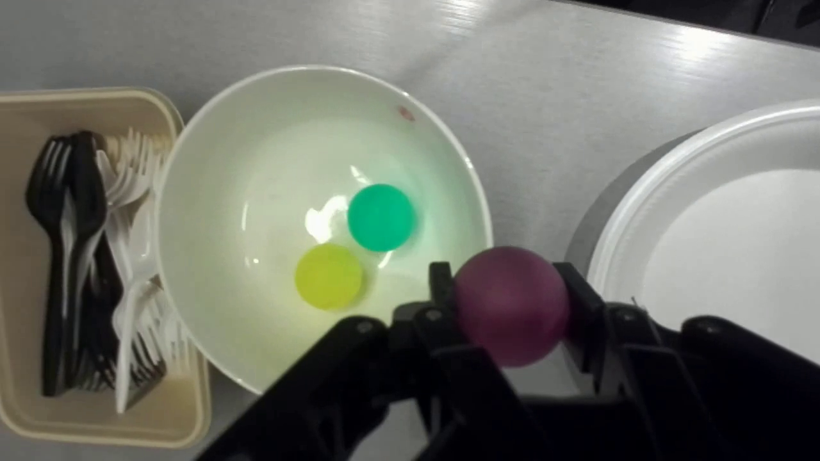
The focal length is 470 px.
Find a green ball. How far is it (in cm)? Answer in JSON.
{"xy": [380, 210], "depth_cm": 27.8}
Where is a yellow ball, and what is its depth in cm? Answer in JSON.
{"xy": [328, 267], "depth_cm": 28.7}
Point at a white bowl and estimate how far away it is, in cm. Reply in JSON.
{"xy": [311, 132], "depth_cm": 28.5}
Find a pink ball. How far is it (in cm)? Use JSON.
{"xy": [510, 290], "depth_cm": 14.6}
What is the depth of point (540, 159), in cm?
29.1
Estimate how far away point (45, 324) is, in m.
0.331
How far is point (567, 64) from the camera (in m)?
0.282
